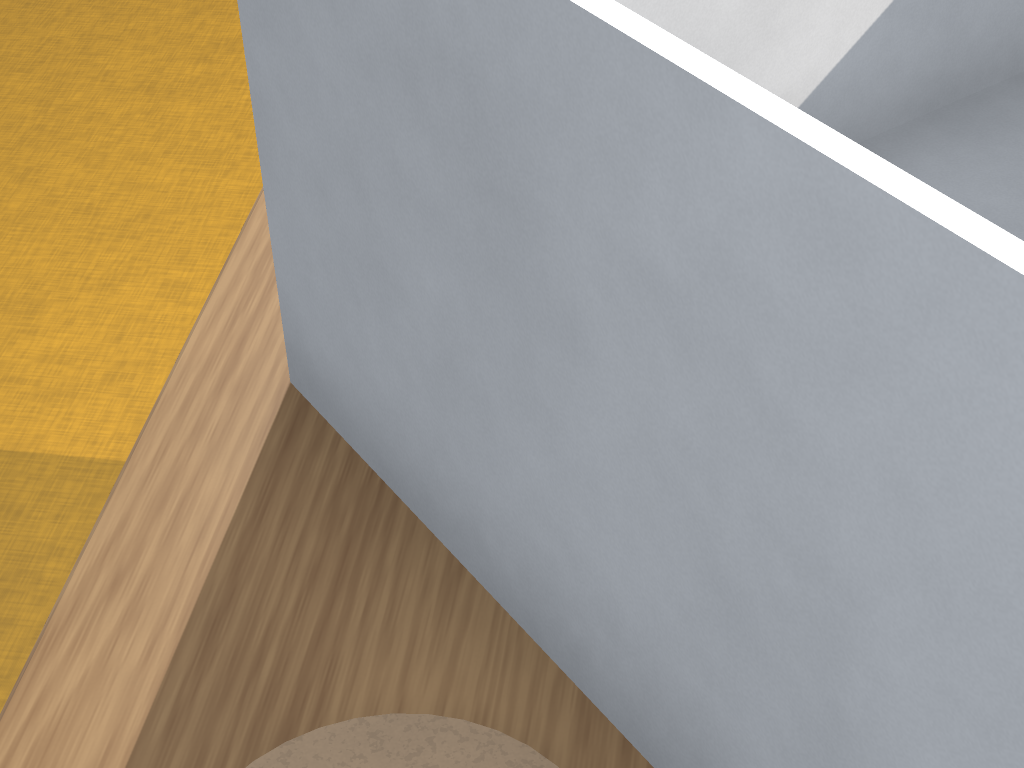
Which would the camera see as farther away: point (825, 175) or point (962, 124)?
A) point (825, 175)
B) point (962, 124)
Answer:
B
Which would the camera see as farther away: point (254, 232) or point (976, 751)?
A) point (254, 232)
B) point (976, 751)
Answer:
A
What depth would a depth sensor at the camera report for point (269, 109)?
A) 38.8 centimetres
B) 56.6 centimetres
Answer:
A
